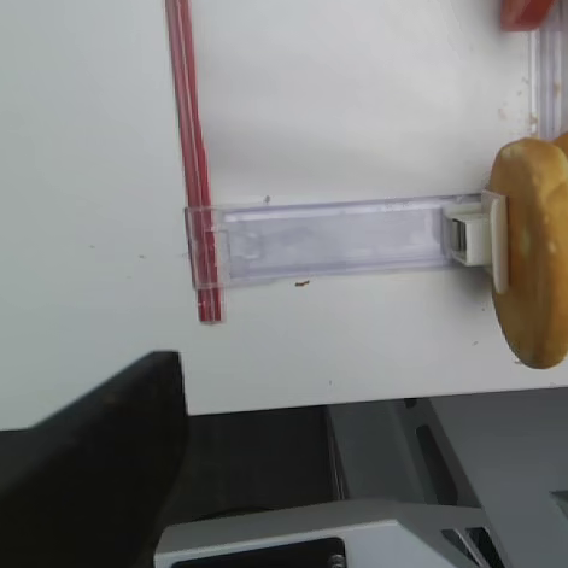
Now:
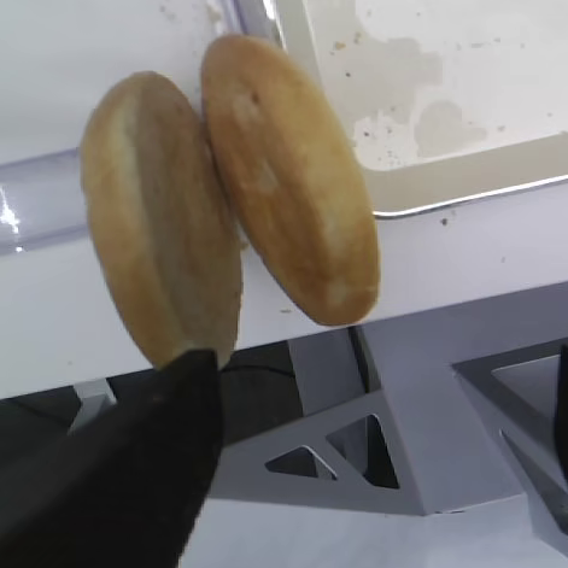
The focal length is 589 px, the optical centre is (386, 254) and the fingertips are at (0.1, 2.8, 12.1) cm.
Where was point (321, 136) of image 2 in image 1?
out of view
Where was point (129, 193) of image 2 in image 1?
out of view
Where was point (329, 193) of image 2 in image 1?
out of view
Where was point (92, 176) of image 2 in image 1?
[548, 184]
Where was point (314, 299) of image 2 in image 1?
out of view
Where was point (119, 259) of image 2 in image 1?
out of view
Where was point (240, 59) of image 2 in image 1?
out of view
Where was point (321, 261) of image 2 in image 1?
out of view
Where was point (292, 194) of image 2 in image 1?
out of view
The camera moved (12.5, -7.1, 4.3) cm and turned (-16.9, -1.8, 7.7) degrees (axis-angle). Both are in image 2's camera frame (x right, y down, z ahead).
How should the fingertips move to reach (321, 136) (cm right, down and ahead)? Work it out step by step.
Same point in image 1: out of view, so can't triangulate
Depth ~ 14.4 cm
Right of the camera = (x - centre x) * depth / focal length = (321 - 386) * 14.4 / 589 = -1.6 cm
Down from the camera = (y - centre y) * depth / focal length = (136 - 254) * 14.4 / 589 = -2.9 cm
Offset = (right, down, depth) - fingertips = (-1.6, -2.9, 14.4) - (0.1, 2.8, 12.1) = (-1.7, -5.7, 2.3) cm
Between the fingers? no
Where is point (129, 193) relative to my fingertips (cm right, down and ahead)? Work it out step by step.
Same point in image 1: out of view, so can't triangulate
Depth ~ 14.0 cm
Right of the camera = (x - centre x) * depth / focal length = (129 - 386) * 14.0 / 589 = -6.1 cm
Down from the camera = (y - centre y) * depth / focal length = (193 - 254) * 14.0 / 589 = -1.4 cm
Offset = (right, down, depth) - fingertips = (-6.1, -1.4, 14.0) - (0.1, 2.8, 12.1) = (-6.2, -4.2, 1.9) cm
Between the fingers? no
